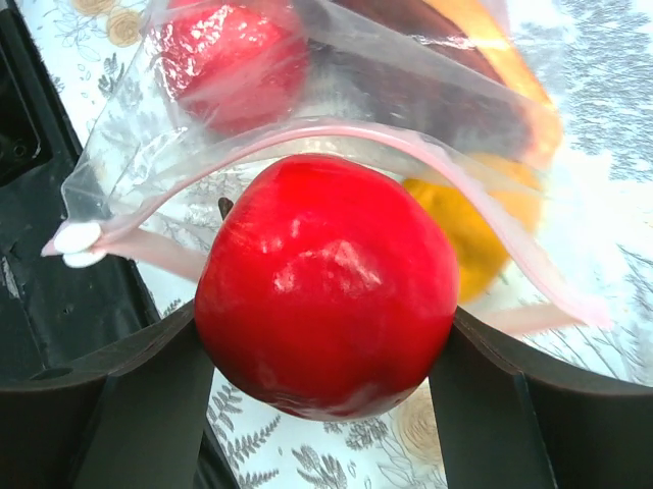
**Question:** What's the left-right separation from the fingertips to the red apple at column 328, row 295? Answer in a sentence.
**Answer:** The sideways correction needed to align the end effector with the red apple at column 328, row 295 is 0.2 cm right.

